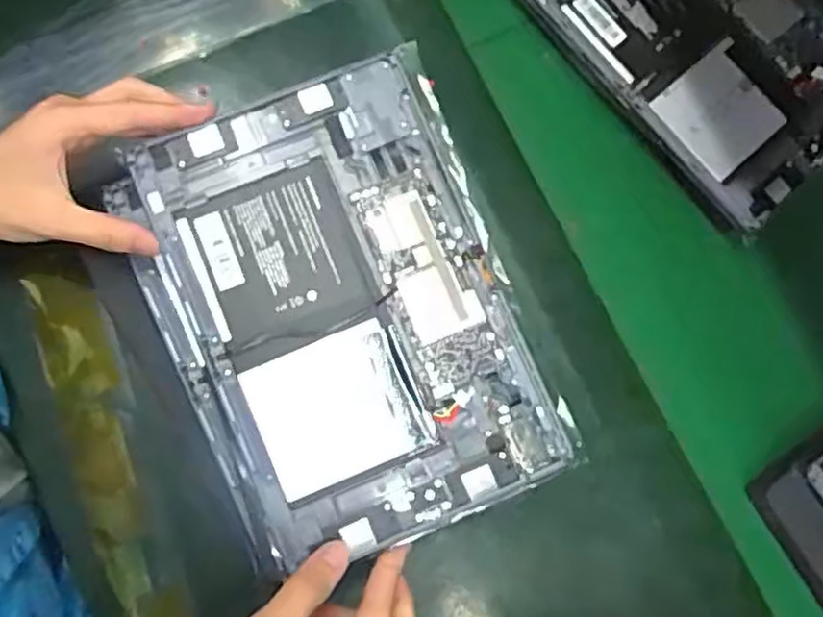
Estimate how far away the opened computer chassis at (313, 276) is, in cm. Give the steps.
Opposite edges: (256, 100), (438, 531)
Real span: about 26.8 cm
Span in pixels = sqrt((438 - 256)^2 + (531 - 100)^2) = 468 px
Focal length: about 710 px
Depth = focal length * real span / span in pixels = 710 * 26.8 / 468 = 40.7 cm
